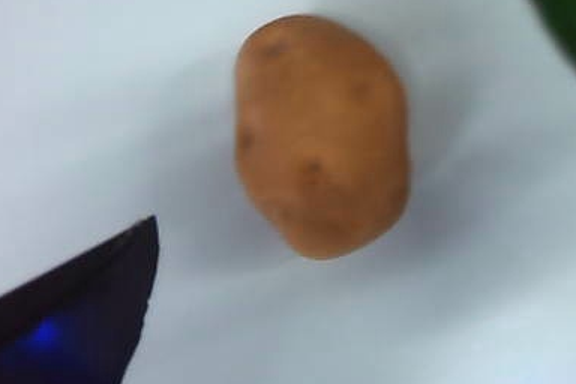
Operator: I'm curious how wide the potato is. Give it in cm. Tell me briefly.
Robot: I'd put it at 5.9 centimeters.
Operator: Guess the length of the potato. Give it in cm. Tell me briefly.
Robot: It comes to about 8.5 centimeters.
